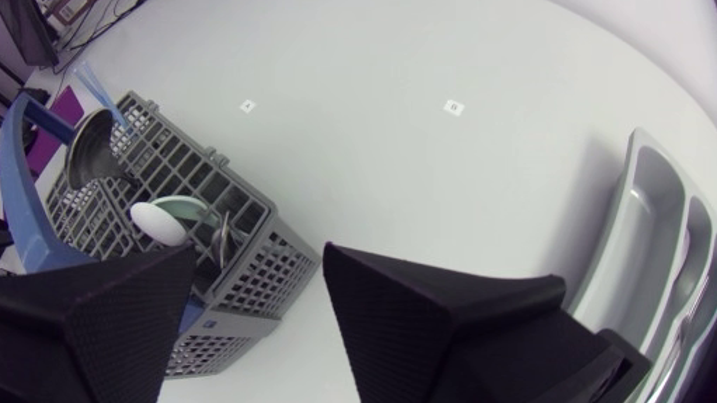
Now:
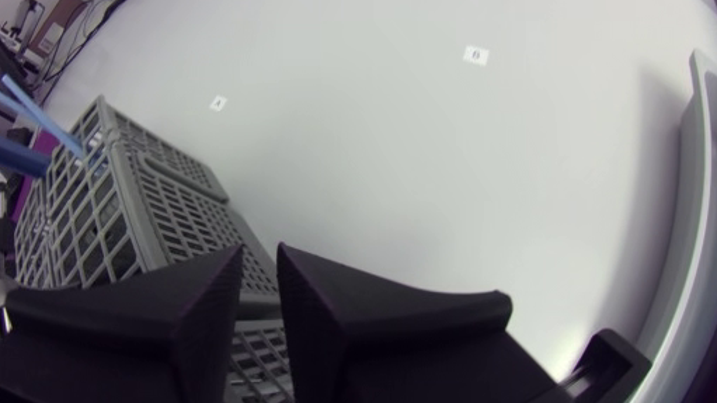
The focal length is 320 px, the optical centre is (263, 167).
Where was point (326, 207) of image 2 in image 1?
[322, 198]
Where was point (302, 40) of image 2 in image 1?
[322, 68]
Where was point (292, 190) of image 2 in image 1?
[298, 182]
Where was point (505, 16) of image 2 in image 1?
[485, 79]
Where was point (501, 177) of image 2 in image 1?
[453, 197]
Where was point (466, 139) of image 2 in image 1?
[432, 166]
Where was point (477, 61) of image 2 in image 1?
[454, 111]
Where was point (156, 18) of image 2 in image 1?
[193, 17]
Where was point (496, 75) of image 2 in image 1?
[465, 123]
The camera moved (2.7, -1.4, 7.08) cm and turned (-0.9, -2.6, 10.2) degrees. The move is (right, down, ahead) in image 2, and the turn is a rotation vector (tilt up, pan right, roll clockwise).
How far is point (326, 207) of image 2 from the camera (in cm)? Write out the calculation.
Match in image 1: (322, 198)
Lens distortion: small
Corrected for the turn = (322, 198) rotated by (0.9, 2.6, -10.2) degrees = (341, 181)
Shift in y = 181 − 207 = -26 px
Pixels from centre = 181 − 167 = 14 px
Depth = (focal length × move down − pixels from centre × move ahead) / shift = (320 × (-1.4) − 14 × 7.08) / (-26) = (-448 − 99.12) / (-26) = -547.12 / (-26) = 21.0 cm
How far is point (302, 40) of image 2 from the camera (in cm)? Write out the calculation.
Match in image 1: (322, 68)
Lens distortion: too large to triangulate
Depth ≈ 28.0 cm
